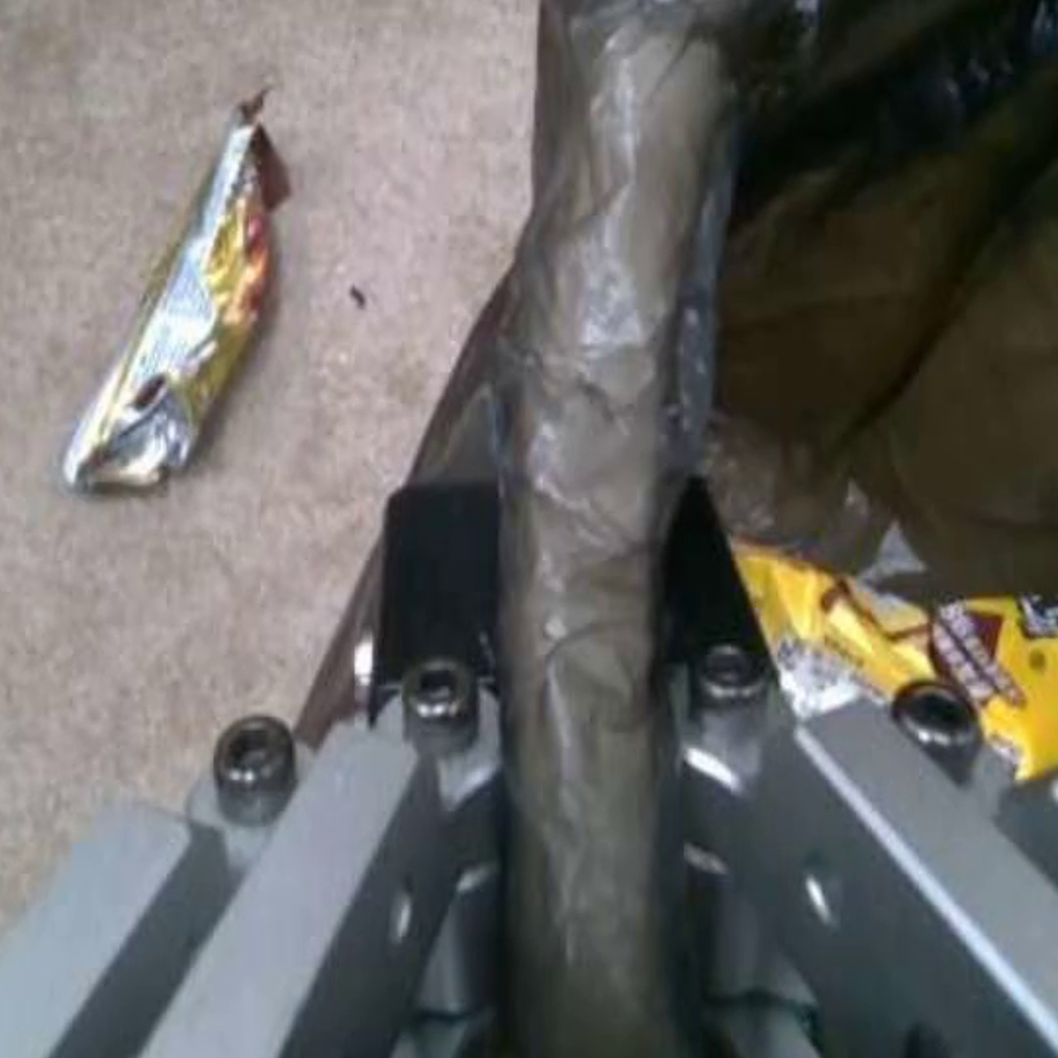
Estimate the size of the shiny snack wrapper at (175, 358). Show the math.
Physical size ≈ 18.5 cm
Edge pixels: (111, 489), (276, 155)
Apparent size = √((276 − 111)² + (489 − 155)²) = 373 px
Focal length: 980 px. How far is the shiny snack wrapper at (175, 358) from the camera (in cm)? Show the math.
Depth = focal length × physical size / apparent size = 980 × 18.5 / 373 = 48.6 cm
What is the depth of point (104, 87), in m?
0.61
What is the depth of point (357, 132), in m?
0.60
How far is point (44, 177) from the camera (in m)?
0.56
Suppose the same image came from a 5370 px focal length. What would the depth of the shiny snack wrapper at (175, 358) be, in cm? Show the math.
Depth = focal length × physical size / apparent size = 5370 × 18.5 / 373 = 266.3 cm
